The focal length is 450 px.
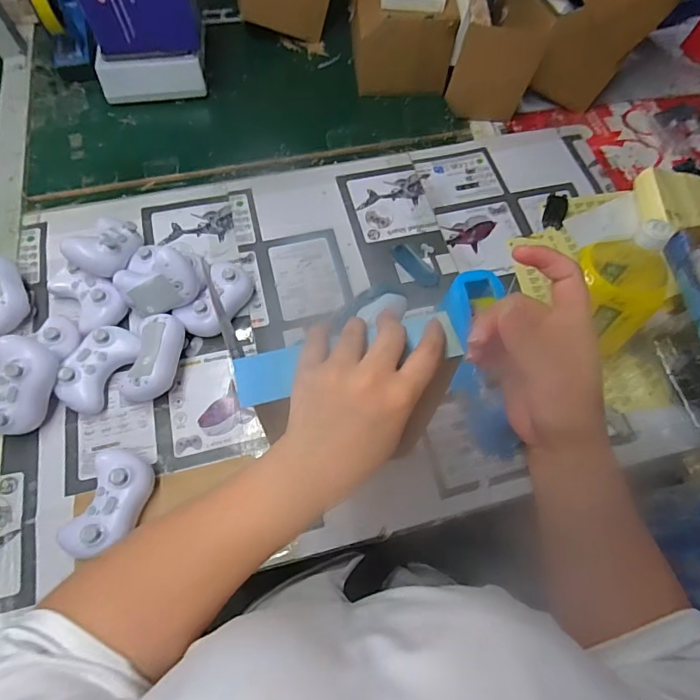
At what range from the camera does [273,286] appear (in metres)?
0.656

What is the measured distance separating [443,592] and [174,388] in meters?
0.431

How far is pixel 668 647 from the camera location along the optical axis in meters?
0.264

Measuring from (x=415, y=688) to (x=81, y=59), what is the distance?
1075 mm

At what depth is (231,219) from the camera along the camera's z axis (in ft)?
2.315

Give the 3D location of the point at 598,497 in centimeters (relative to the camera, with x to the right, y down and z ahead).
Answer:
(15.1, 9.0, 27.4)

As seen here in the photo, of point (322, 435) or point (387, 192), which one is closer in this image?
point (322, 435)

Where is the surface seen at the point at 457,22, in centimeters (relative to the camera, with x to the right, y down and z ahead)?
(17.8, -54.5, 75.2)

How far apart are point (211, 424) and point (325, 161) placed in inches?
18.86

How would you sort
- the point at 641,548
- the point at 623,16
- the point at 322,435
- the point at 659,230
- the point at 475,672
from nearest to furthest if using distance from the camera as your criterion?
1. the point at 475,672
2. the point at 322,435
3. the point at 641,548
4. the point at 659,230
5. the point at 623,16

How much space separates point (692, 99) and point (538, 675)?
1066mm

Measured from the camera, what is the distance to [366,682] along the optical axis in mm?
202

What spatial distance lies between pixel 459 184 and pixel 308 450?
24.86 inches

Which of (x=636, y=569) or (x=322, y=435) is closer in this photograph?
(x=322, y=435)

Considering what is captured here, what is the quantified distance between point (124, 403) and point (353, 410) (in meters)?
0.440

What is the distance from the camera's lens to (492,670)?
203mm

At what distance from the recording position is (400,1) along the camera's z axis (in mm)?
808

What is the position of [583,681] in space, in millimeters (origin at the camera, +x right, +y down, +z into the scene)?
(107, 152, 207)

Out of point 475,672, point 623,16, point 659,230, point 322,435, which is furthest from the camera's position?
point 623,16

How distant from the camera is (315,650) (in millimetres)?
218

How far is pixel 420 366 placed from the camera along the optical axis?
0.257 m

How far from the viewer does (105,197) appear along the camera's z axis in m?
0.721

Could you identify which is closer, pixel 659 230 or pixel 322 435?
pixel 322 435
